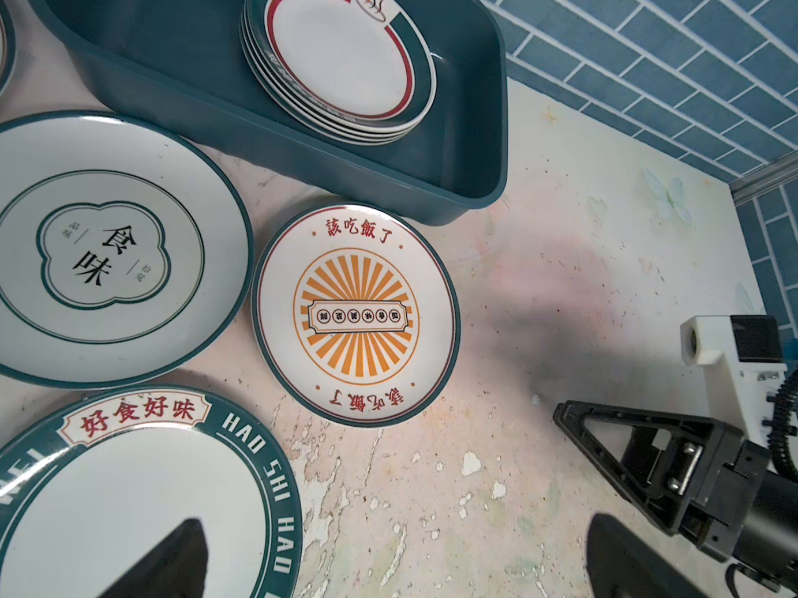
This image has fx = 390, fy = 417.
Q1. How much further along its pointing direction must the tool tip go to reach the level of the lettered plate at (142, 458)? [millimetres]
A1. 119 millimetres

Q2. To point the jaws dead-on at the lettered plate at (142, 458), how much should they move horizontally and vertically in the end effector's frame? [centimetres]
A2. 15.6 centimetres left, 9.9 centimetres down

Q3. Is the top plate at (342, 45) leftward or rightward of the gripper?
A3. left

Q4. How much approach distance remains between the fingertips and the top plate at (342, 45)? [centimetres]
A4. 37.7 centimetres

